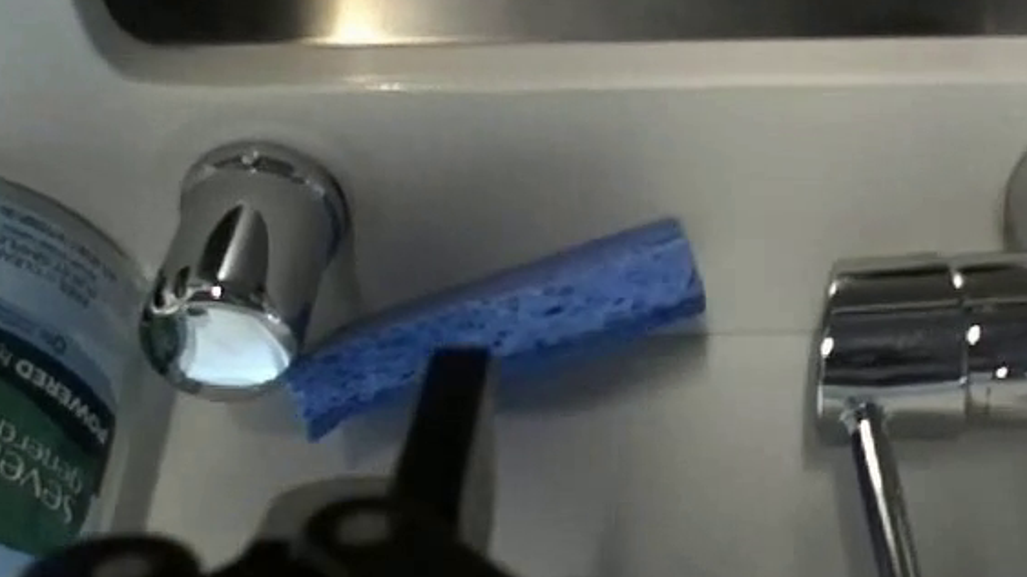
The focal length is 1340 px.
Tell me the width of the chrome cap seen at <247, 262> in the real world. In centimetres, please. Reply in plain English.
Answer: To fit around the chrome cap seen at <247, 262>, the fingers should spread 4.0 cm.
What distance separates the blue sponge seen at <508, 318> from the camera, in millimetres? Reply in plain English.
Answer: The blue sponge seen at <508, 318> has a depth from the camera of 342 mm.
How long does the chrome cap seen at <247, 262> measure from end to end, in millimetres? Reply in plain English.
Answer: The actual length of the chrome cap seen at <247, 262> is close to 72 mm.
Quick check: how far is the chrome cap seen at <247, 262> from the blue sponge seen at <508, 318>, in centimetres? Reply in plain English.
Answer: The chrome cap seen at <247, 262> and the blue sponge seen at <508, 318> sit about 7.1 cm from each other.
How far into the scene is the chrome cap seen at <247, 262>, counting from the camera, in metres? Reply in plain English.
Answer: In this image, the depth of the chrome cap seen at <247, 262> is roughly 0.350 m.
